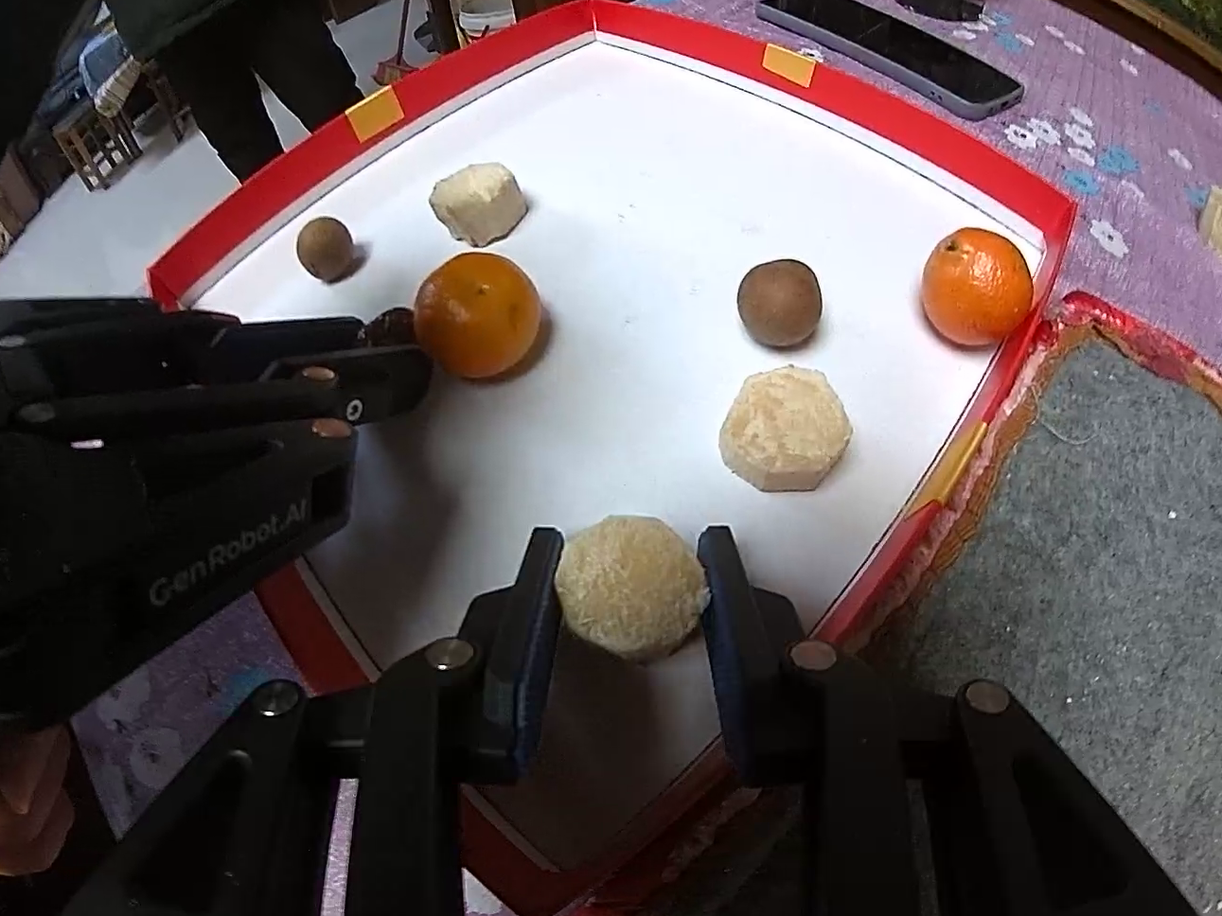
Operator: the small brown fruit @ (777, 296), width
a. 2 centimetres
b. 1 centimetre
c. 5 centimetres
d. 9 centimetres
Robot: a
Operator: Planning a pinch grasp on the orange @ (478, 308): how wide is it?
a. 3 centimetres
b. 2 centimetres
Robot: a
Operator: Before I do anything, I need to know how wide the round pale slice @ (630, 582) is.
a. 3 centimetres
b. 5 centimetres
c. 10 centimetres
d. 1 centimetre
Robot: a
